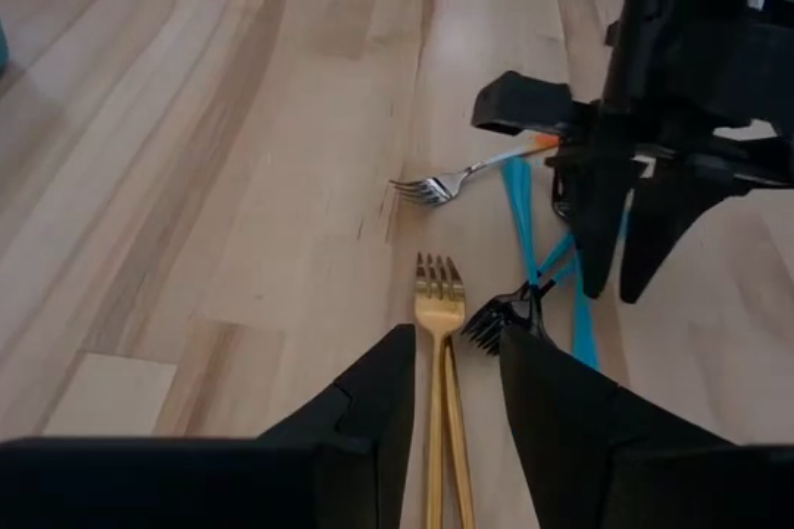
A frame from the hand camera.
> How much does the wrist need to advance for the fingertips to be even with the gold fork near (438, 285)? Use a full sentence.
The forward offset of the gold fork near (438, 285) from the gripper's fingertips along the approach axis is 0.141 metres.
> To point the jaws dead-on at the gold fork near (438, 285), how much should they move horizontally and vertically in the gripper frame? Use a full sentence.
The alignment correction needed for the gold fork near (438, 285) in the gripper's frame is 0.001 metres to the left and 0.041 metres down.
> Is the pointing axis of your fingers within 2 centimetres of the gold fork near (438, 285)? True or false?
False.
